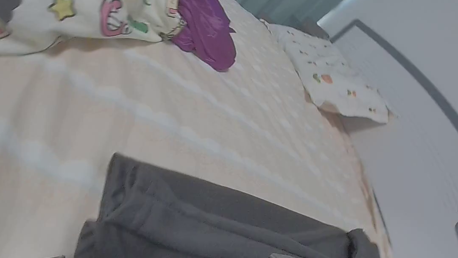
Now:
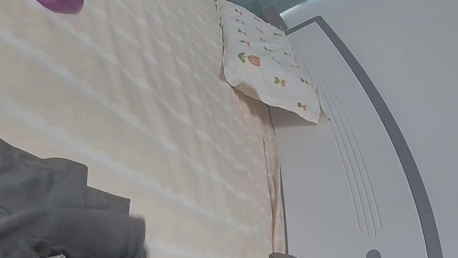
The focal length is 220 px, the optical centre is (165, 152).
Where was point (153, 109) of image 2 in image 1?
[298, 143]
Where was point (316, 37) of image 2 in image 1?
[361, 40]
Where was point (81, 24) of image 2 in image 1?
[236, 80]
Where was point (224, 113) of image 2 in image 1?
[322, 133]
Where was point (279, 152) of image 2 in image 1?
[360, 156]
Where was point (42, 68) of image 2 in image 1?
[245, 126]
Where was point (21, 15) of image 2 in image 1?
[208, 79]
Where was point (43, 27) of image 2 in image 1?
[224, 88]
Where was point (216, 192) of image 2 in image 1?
[344, 201]
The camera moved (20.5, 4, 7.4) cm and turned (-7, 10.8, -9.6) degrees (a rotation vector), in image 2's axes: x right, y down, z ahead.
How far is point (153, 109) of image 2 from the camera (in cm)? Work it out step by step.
Same point in image 1: (298, 143)
Lens distortion: too large to triangulate
Depth by eye ~ 35.3 cm
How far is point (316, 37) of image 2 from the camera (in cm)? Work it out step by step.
Same point in image 1: (361, 40)
Lens distortion: too large to triangulate
Depth by eye ~ 87.7 cm
